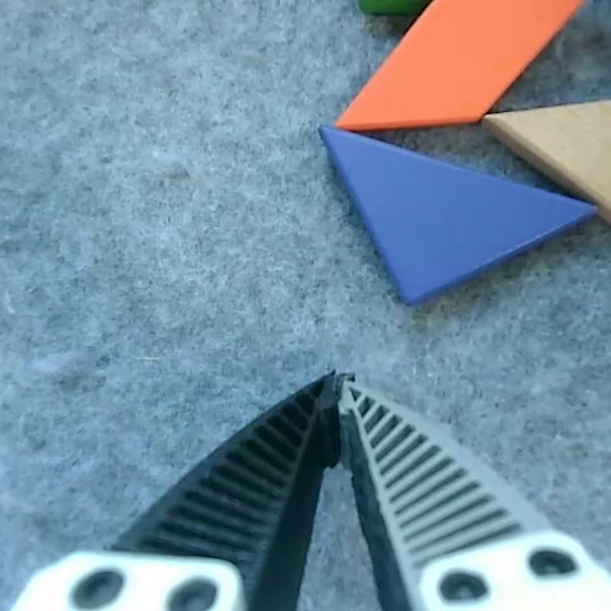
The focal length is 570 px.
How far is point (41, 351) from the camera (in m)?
0.14
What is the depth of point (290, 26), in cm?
14.4
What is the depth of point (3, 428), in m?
0.14
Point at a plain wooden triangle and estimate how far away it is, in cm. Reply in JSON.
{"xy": [593, 153], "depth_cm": 12.5}
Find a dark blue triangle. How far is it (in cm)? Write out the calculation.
Location: (456, 217)
Edges: (417, 303), (458, 165)
Apparent size = √((458 − 417)² + (303 − 165)²) = 144 px
True size ≈ 3.2 cm
Depth = focal length × true size / apparent size = 570 × 3.2 / 144 = 12.7 cm
